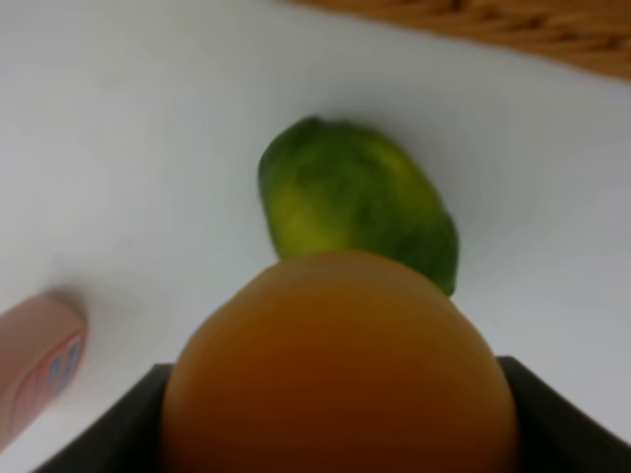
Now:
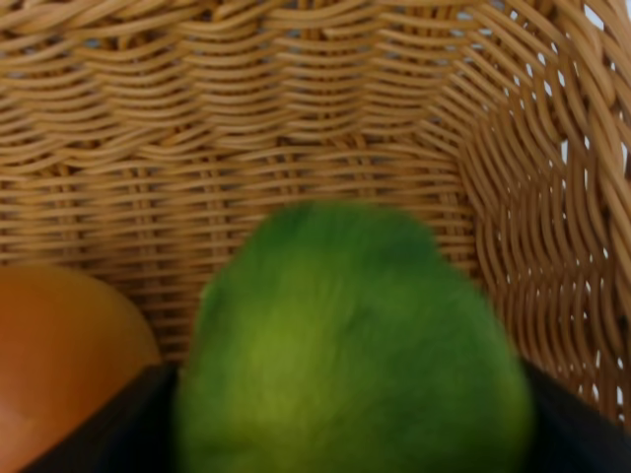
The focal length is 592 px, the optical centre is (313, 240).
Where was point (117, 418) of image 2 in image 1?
on the gripper
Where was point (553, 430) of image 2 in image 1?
on the gripper
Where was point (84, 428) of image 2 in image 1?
on the gripper
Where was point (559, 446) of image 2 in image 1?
on the gripper
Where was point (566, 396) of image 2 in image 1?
on the gripper
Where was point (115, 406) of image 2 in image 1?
on the gripper
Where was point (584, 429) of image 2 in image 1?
on the gripper
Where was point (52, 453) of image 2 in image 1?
on the gripper
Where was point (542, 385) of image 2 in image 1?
on the gripper
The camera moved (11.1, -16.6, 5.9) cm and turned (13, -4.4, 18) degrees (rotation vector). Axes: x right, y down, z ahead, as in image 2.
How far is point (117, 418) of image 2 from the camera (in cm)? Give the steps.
In image 1: it moves with the camera, so can't triangulate
Estimated depth ≈ 10.3 cm
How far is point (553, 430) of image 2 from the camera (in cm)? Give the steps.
In image 1: it moves with the camera, so can't triangulate
Estimated depth ≈ 10.6 cm
